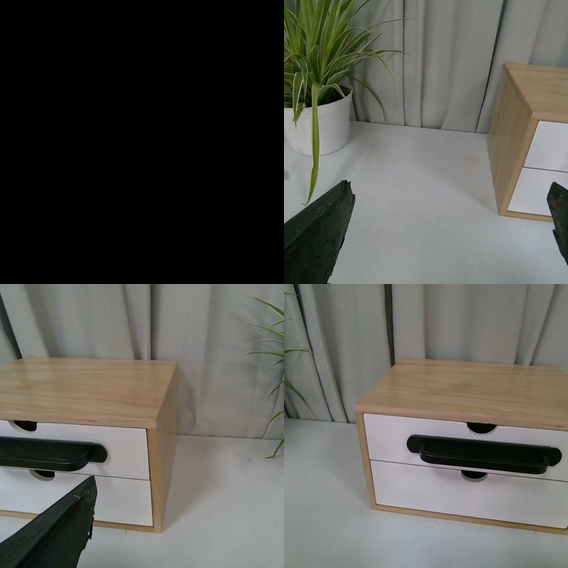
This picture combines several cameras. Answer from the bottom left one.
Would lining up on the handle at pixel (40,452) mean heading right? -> no
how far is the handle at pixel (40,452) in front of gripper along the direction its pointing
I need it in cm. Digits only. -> 15.6
